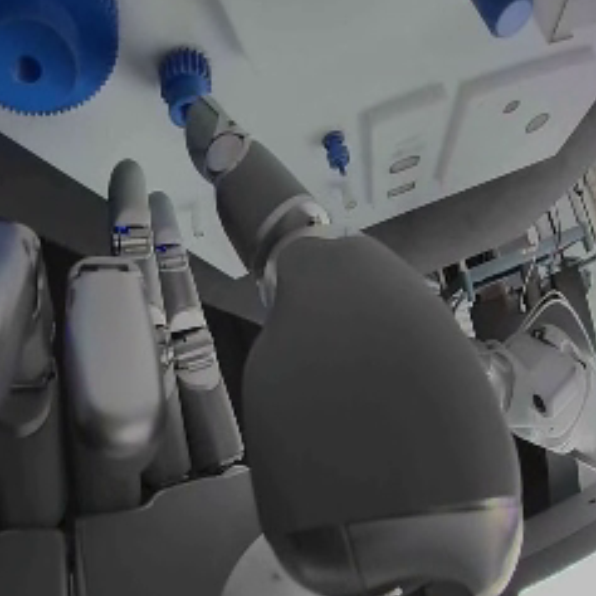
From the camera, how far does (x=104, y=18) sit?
0.260ft

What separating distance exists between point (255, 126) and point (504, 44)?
0.149 m

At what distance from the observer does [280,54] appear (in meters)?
0.130

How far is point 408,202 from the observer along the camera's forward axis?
30.9 cm

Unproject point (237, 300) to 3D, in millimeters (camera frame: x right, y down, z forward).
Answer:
(-84, 3, 467)

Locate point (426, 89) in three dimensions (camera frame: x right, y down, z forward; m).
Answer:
(0.077, -0.095, 0.176)

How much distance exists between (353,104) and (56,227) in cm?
21.2

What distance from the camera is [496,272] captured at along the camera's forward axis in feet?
4.240

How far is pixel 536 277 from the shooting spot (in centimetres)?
134.5

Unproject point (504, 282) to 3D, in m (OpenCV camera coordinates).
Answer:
(0.964, -0.046, 1.439)

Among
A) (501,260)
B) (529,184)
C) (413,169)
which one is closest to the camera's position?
(413,169)

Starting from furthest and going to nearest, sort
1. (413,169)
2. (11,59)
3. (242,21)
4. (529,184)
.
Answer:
(529,184) > (413,169) > (242,21) > (11,59)

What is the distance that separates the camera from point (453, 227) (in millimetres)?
449

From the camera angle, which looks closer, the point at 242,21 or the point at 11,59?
the point at 11,59

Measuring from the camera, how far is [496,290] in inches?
57.37

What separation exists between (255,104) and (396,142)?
0.099 m

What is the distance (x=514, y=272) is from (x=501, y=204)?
116.9 cm

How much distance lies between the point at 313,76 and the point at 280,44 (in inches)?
1.10

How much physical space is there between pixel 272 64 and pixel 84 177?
11.4 cm

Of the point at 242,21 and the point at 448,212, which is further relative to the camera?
the point at 448,212

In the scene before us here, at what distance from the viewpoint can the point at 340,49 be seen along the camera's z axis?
0.451 feet

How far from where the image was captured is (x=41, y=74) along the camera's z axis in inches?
3.05

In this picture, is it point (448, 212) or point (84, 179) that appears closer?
point (84, 179)
